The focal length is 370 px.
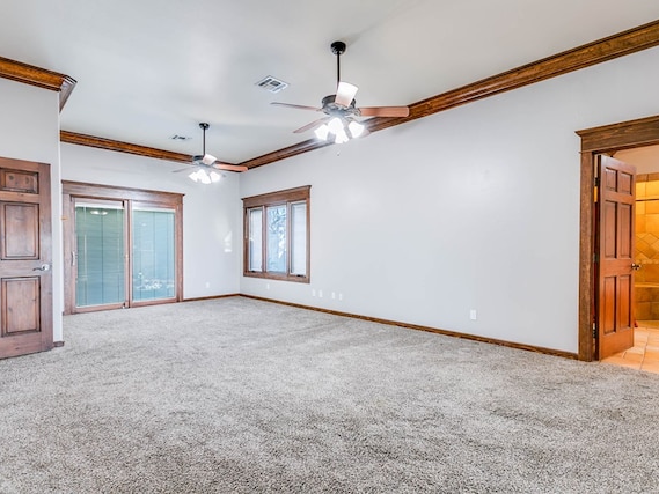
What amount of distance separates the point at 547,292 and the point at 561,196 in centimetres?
107

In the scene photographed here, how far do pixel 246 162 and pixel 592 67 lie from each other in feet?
22.4

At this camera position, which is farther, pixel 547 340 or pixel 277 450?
pixel 547 340

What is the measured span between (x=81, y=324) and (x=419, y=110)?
605 cm

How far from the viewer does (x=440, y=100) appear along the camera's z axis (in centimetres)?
499

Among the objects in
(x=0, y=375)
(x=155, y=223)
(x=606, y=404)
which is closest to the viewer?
(x=606, y=404)

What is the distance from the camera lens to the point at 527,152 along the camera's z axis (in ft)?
14.2

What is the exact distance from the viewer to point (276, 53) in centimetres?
389

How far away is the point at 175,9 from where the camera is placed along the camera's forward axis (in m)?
3.17

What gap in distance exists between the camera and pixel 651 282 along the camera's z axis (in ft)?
20.8

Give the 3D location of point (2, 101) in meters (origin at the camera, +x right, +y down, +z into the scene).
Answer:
(-3.58, -1.60, 4.14)

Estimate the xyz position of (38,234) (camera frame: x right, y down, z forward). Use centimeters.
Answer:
(-334, -15, 433)

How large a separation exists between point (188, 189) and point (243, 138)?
2203mm

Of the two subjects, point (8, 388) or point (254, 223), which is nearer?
point (8, 388)

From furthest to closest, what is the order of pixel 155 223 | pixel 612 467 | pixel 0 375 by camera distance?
1. pixel 155 223
2. pixel 0 375
3. pixel 612 467

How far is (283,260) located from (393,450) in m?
6.18

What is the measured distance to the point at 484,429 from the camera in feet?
8.10

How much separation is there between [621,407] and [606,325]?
1457mm

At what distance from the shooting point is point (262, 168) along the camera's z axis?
8582 millimetres

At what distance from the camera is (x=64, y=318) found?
627cm

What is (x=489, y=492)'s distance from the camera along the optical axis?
1.84 meters

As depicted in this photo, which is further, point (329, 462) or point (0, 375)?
point (0, 375)

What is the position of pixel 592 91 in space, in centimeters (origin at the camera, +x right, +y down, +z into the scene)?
(271, -160, 384)
